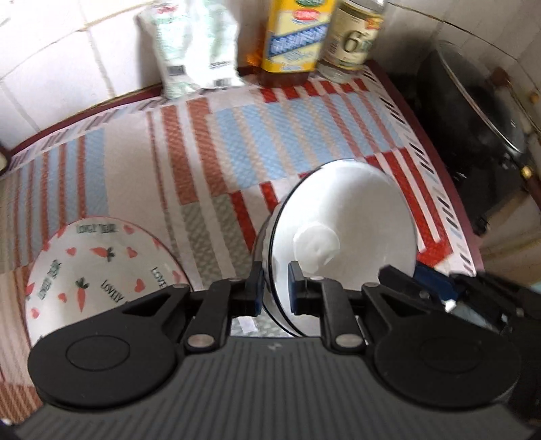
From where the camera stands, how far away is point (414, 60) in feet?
1.366

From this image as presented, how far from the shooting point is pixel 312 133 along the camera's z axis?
0.308 metres

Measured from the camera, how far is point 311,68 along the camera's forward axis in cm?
30.5

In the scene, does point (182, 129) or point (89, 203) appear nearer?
point (89, 203)

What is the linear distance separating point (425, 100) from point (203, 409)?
1.549 ft

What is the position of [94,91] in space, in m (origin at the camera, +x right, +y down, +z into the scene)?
(-0.254, -0.176, 0.261)

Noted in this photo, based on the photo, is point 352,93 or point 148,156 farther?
point 352,93

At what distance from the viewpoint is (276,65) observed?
0.281 m

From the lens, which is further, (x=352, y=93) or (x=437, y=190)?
(x=352, y=93)

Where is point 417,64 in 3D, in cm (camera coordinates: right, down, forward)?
(32.5, -34.3, 43.2)

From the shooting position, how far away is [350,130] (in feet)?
1.051

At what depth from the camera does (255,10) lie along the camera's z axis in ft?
0.790

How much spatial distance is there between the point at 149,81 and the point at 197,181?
0.186 metres

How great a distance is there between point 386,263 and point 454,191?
0.265 meters

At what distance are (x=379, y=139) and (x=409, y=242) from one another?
21.6cm

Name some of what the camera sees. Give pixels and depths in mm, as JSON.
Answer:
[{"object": "carrot-patterned plate", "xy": [97, 270], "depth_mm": 198}]

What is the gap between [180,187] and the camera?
26.0cm

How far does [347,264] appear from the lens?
6.87 inches
